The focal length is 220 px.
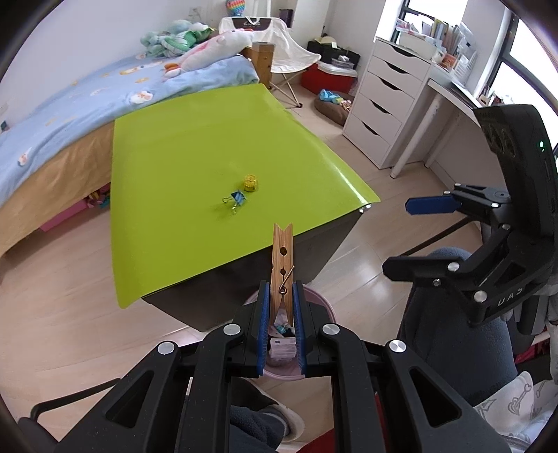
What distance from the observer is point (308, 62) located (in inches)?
41.83

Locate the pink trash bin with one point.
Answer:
[282, 370]

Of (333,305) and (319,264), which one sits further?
(333,305)

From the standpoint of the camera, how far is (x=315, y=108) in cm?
137.4

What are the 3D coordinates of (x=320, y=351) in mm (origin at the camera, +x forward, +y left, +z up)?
(70, -14, -43)

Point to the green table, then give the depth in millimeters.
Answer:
[209, 147], 389 millimeters

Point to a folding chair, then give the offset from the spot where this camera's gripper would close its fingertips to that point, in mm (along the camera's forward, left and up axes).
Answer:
(288,52), offset (983, -52, 1349)

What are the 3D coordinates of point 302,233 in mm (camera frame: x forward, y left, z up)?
(313, -31, 4)

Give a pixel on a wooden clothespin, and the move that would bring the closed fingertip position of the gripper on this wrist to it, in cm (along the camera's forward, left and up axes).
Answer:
[282, 263], offset (-1.0, -0.1, 1.9)

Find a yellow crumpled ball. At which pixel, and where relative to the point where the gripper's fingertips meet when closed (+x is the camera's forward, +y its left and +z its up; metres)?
(250,182), offset (0.201, 0.049, 0.120)

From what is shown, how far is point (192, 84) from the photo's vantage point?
1.693 feet

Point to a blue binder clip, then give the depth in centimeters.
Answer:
[237,198], 30.4 centimeters

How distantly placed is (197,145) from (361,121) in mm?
1010

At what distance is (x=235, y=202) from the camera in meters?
0.311

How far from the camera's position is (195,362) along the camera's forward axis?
65mm

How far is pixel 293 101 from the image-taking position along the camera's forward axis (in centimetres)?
132.4

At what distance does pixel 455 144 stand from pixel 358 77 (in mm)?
1005

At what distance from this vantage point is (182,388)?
0.059 metres

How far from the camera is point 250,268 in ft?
1.085

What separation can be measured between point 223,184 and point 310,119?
1.188 meters

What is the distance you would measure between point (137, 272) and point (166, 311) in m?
0.095

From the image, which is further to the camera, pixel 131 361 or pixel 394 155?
pixel 394 155

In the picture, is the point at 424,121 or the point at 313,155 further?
the point at 424,121
